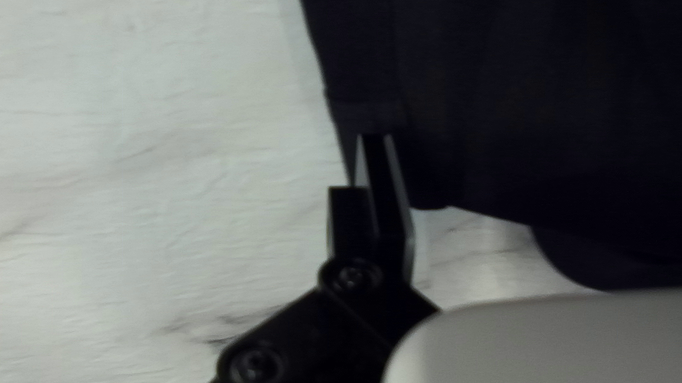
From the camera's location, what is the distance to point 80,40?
6.00 inches

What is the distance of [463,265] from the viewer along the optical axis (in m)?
0.228

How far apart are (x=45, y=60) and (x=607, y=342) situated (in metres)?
0.138

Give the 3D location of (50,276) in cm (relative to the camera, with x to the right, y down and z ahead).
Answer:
(-9.4, 2.8, 20.6)

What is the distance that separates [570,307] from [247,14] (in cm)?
10.5

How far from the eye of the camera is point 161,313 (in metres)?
0.224

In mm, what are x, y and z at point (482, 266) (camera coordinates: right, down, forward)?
(48, 26, 230)

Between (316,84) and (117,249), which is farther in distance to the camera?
(117,249)

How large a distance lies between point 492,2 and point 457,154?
3.5 cm

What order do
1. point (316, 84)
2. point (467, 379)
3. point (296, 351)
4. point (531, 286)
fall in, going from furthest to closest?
point (531, 286) > point (316, 84) > point (296, 351) > point (467, 379)

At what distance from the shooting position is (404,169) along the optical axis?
0.516 ft

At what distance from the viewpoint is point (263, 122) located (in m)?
0.177

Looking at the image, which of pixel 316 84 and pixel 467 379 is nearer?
pixel 467 379

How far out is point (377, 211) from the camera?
118 mm

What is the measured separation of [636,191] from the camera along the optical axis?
0.154 metres

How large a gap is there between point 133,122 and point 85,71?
0.062ft

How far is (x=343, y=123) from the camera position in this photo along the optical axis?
6.15 inches

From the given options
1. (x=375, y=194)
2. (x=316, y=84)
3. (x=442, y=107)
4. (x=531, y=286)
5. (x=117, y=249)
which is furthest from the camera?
(x=531, y=286)

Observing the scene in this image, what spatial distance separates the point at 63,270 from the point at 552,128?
0.152m

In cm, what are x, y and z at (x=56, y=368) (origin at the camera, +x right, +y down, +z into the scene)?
(-10.5, 6.5, 23.8)

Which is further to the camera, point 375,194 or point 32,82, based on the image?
point 32,82

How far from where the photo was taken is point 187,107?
17.0 centimetres
